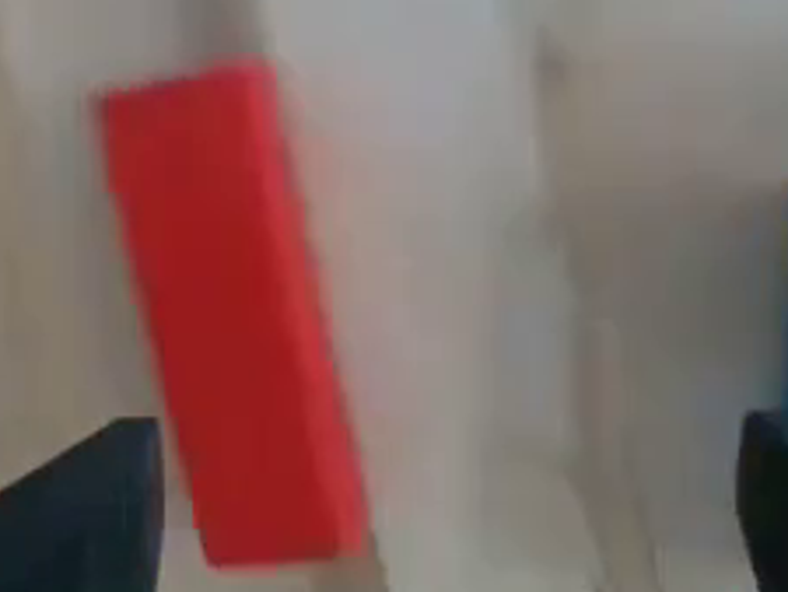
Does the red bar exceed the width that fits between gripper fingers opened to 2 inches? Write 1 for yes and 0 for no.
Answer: 0
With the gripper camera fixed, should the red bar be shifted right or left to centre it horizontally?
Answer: Right.
